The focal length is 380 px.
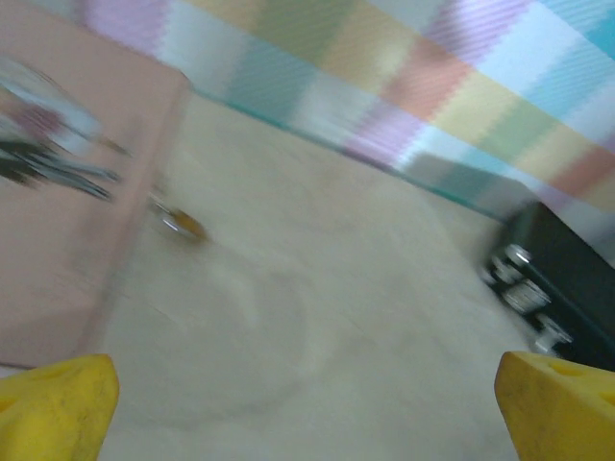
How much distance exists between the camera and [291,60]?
1.451ft

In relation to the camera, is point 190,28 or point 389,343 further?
point 190,28

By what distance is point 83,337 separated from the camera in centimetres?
15.4

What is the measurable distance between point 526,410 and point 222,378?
21.2cm

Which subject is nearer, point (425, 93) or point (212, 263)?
point (212, 263)

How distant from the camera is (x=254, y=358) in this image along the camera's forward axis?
27.7 centimetres

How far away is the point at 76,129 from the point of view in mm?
215

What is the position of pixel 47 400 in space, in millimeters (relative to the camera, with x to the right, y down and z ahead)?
(-48, 32, 70)

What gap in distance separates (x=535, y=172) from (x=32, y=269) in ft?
2.206

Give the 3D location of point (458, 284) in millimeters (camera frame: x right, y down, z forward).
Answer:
(193, 65, 463)

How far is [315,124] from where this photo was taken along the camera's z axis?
509 millimetres

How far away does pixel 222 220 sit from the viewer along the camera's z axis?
34.2 centimetres

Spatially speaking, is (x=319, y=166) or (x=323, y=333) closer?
(x=323, y=333)

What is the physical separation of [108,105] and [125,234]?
101 mm

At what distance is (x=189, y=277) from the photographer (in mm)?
291

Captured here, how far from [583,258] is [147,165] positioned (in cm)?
58.7

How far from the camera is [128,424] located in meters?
0.215
